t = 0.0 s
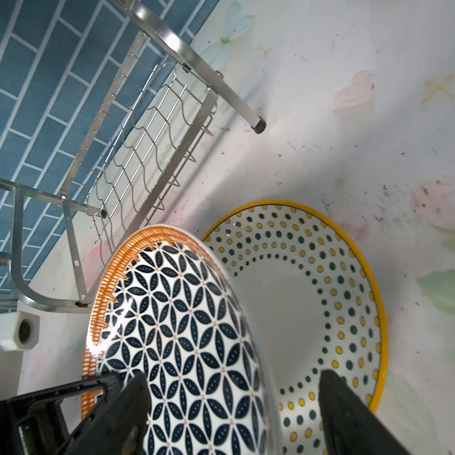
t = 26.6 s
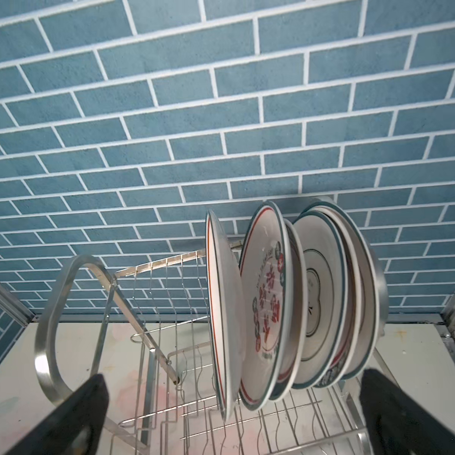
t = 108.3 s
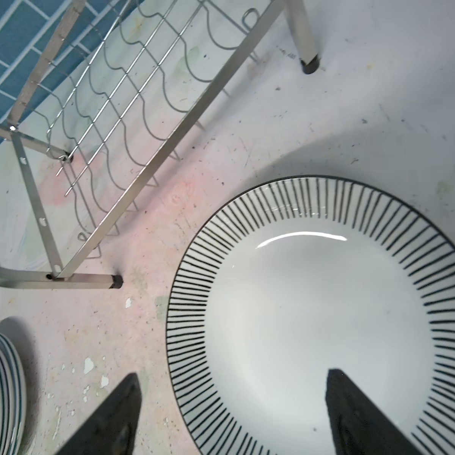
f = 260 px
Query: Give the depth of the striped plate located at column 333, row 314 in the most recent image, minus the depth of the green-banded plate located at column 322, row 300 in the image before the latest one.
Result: -84 mm.
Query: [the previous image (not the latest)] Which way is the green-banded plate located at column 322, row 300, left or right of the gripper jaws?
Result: Right.
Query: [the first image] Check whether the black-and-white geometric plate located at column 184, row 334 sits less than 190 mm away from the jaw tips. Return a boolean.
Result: True
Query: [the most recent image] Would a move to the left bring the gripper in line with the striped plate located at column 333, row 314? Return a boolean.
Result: False
